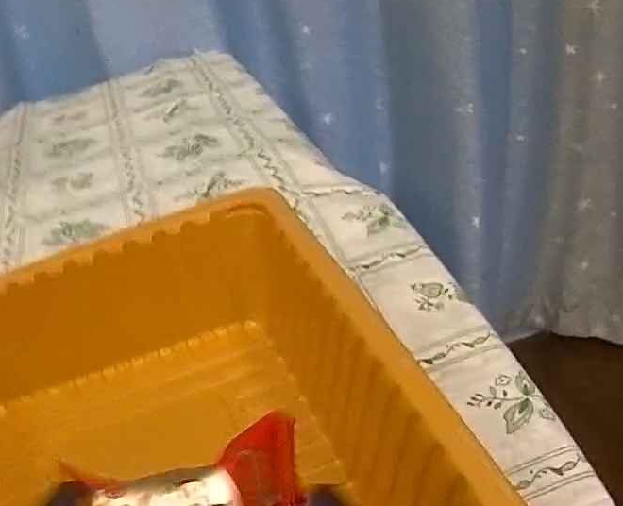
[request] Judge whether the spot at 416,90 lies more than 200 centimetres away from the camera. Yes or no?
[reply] no
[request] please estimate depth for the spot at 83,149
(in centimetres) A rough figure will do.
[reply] 61 centimetres from the camera.
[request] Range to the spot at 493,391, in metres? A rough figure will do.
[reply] I'd estimate 0.32 metres.
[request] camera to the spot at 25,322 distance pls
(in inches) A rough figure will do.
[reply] It's roughly 13 inches from the lens.
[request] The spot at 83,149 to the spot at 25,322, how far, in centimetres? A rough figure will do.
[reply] 30 centimetres
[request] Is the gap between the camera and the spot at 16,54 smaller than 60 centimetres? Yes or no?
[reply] no
